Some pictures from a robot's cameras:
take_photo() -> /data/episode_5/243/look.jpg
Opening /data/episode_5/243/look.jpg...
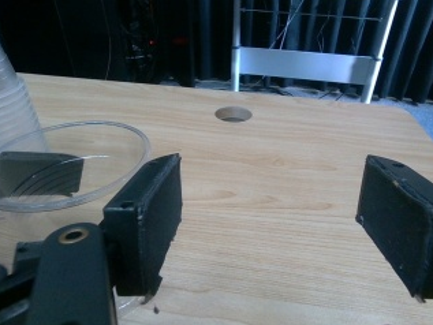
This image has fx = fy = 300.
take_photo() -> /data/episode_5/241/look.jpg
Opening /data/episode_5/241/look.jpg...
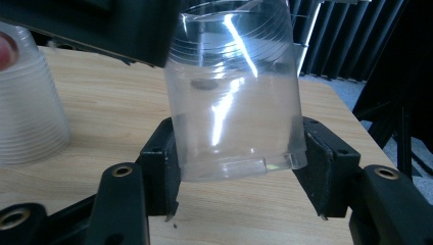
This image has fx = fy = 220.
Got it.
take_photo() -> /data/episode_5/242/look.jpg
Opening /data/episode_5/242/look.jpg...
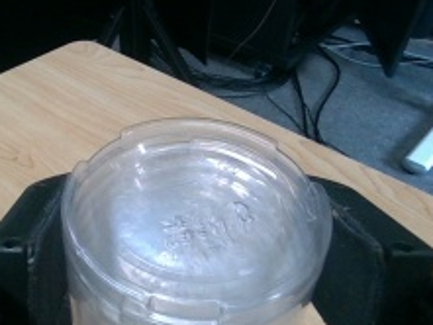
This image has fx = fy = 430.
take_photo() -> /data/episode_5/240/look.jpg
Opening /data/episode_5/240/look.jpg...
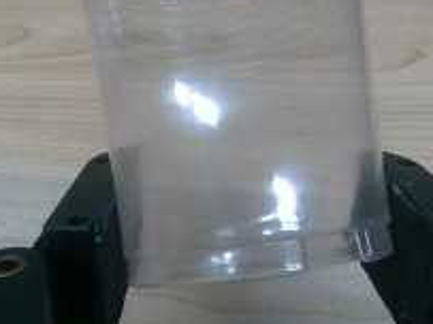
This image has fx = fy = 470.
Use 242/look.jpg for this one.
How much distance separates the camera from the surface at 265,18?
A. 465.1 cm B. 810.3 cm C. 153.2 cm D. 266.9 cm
C.
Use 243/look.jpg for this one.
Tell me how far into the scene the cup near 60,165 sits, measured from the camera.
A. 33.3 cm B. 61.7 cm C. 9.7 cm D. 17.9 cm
D.
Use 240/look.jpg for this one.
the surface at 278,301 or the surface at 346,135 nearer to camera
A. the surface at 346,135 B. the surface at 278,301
A.
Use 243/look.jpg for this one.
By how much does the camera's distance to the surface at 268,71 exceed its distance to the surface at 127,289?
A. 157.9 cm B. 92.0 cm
A.
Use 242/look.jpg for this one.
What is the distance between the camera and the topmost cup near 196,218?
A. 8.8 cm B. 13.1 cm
A.
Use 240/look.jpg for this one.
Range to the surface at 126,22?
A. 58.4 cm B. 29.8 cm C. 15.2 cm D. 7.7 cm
D.
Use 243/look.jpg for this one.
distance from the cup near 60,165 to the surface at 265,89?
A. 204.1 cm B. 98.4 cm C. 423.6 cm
A.
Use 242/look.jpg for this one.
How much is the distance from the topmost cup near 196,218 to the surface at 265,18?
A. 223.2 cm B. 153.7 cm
B.
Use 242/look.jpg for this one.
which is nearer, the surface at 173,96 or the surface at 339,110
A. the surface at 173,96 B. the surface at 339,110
A.
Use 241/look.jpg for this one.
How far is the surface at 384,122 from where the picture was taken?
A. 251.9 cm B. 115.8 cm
B.
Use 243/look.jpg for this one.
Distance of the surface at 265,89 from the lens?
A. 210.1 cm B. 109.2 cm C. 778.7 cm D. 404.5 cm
A.
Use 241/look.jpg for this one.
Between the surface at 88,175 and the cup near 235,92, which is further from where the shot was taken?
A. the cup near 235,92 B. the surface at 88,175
B.
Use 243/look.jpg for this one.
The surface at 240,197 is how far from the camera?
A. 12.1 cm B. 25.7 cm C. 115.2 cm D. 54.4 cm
B.
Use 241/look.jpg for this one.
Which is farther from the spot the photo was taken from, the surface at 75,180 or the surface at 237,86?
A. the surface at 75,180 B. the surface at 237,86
A.
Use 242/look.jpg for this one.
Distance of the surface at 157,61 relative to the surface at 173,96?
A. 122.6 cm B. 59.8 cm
A.
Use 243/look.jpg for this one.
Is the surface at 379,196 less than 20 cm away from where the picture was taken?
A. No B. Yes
B.
